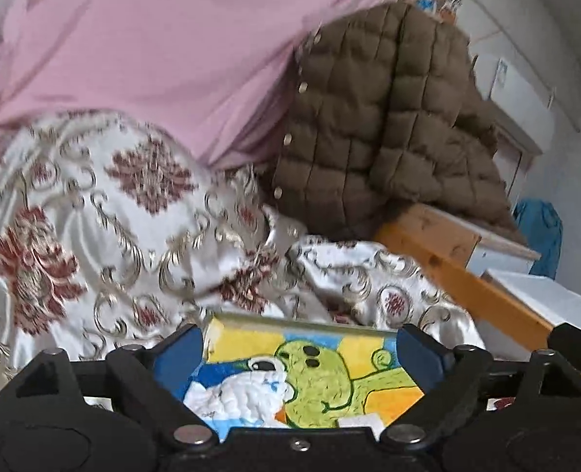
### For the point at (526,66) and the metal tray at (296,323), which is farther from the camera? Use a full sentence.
Between the point at (526,66) and the metal tray at (296,323), the one lying at greater depth is the point at (526,66).

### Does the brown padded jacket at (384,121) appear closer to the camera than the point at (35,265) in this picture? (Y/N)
N

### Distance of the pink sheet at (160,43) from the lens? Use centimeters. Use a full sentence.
The z-distance from the camera to the pink sheet at (160,43) is 90.9 centimeters.

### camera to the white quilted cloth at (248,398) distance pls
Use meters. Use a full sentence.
The white quilted cloth at (248,398) has a depth from the camera of 0.346 meters.

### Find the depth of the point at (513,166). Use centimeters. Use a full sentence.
The distance between the lens and the point at (513,166) is 197.7 centimeters.

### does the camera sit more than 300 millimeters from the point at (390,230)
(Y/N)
Y

